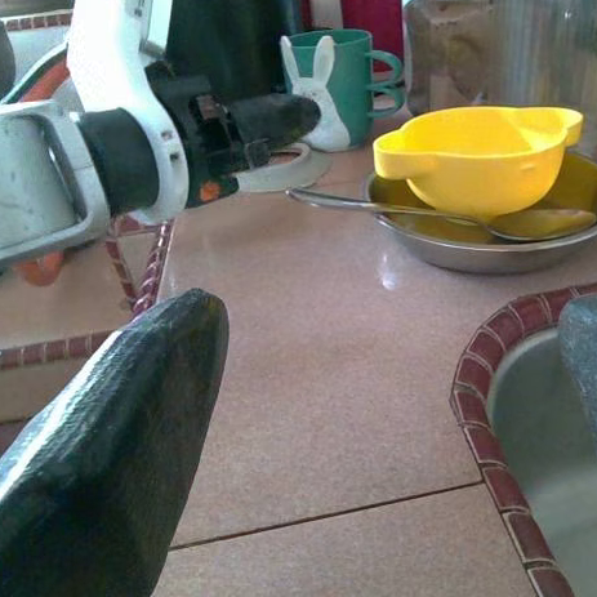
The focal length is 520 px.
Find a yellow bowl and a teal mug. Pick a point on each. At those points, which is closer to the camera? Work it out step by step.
Yellow bowl: pixel (484, 164), depth ~ 29.9 cm
Teal mug: pixel (329, 62), depth ~ 42.6 cm
Comparison: 29.9 < 42.6
Answer: yellow bowl
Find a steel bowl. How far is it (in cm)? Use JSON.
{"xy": [446, 243], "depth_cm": 28.2}
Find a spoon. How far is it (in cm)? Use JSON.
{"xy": [538, 223], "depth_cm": 31.5}
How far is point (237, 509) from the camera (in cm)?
19.3
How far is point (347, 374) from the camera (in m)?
0.246
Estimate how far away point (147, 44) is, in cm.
23.1
